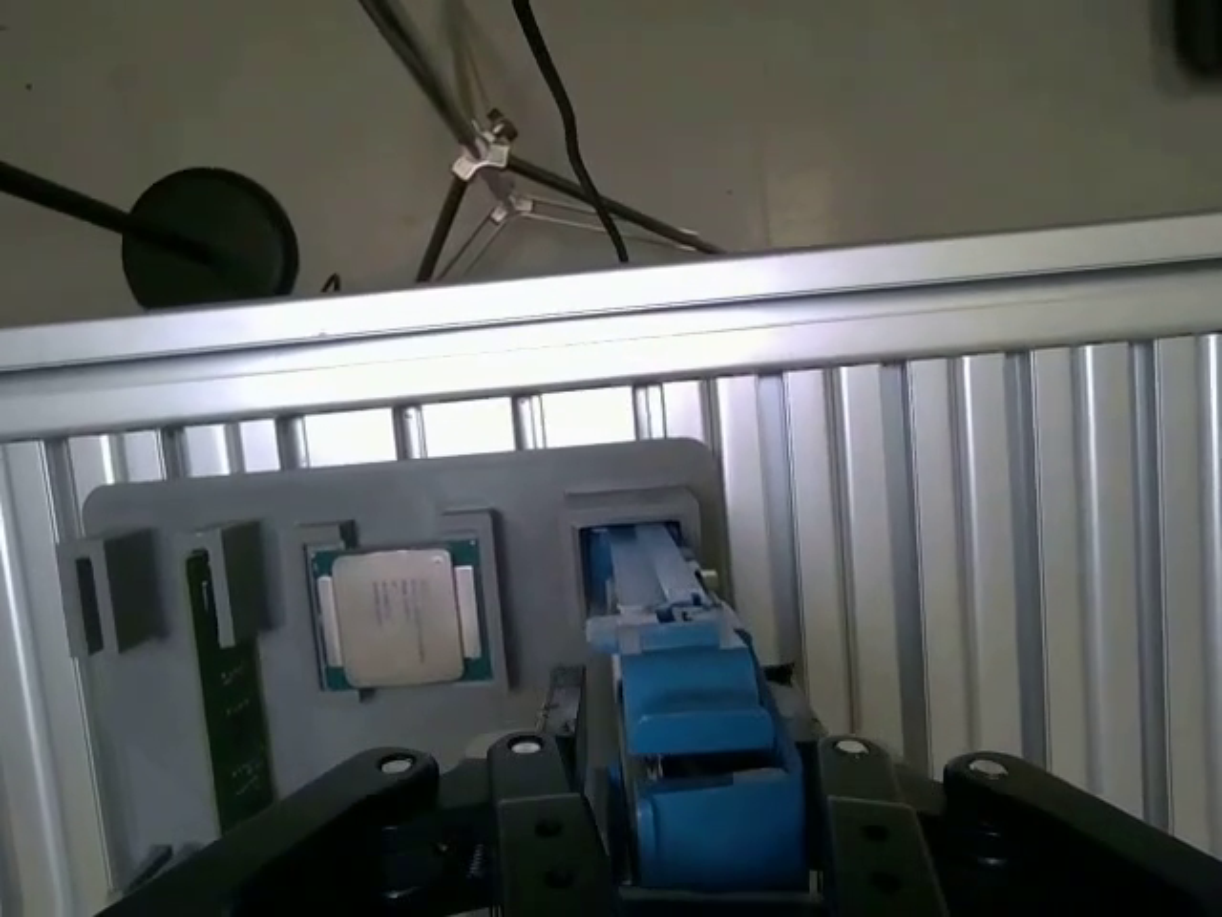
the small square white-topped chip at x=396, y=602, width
It measures about 3.7 centimetres.
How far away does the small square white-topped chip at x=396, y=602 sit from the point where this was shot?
22.9 centimetres or so.
